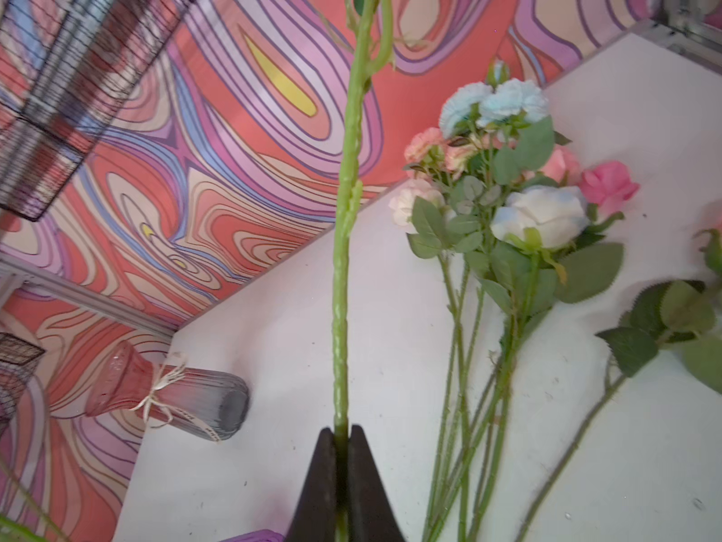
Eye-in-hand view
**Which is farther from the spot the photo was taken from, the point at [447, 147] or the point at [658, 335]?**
point at [447, 147]

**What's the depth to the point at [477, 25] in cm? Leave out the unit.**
43

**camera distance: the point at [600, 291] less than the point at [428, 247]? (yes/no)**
Yes

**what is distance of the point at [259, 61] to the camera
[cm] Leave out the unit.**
44

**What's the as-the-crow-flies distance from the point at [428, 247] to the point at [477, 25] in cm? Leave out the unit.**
29

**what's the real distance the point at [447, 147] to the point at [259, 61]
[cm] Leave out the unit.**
30

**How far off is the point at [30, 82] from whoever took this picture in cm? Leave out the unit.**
42

